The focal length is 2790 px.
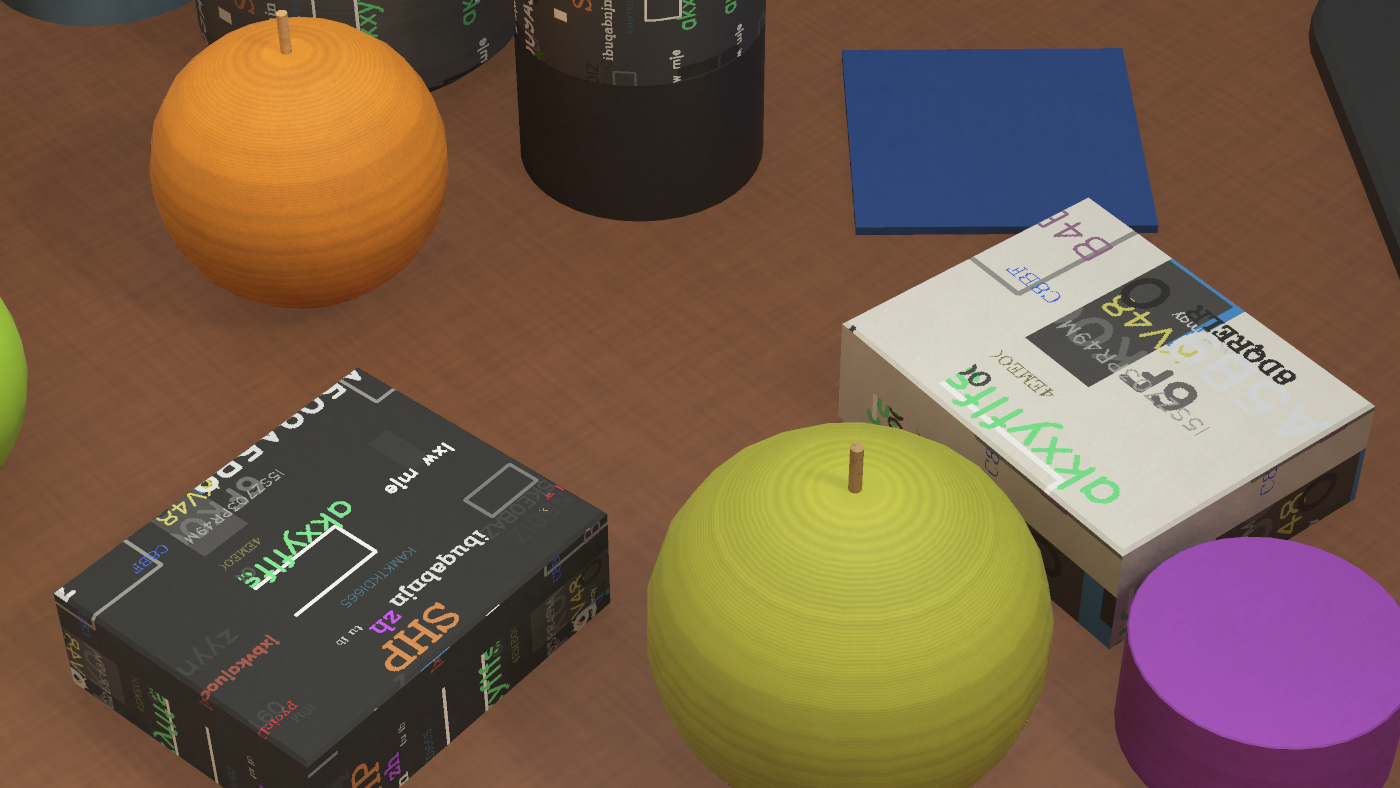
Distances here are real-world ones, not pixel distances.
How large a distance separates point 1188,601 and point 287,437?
0.18 m

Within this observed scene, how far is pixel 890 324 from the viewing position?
596 millimetres

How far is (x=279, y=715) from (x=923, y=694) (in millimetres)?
121

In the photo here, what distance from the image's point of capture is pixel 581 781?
1.774 ft

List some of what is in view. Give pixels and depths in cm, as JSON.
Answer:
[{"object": "box", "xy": [337, 597], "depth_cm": 53.9}, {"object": "cylinder", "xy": [1260, 670], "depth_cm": 52.7}]

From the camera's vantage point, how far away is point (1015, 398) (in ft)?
1.90

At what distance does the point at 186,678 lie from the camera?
524 millimetres

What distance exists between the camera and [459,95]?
0.70 m

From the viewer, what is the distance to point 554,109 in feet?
2.15

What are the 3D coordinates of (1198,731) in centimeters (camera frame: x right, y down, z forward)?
(9.2, 6.3, 51.8)

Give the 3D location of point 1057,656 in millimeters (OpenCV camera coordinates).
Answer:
(72, 53, 564)

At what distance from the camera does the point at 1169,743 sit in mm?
526

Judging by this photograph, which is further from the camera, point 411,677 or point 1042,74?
point 1042,74

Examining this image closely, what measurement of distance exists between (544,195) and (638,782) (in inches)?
7.24

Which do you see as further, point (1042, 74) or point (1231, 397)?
point (1042, 74)

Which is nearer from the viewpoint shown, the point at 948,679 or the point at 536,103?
the point at 948,679

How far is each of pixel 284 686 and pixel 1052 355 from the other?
17.7 centimetres

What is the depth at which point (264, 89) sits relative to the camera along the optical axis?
0.60m
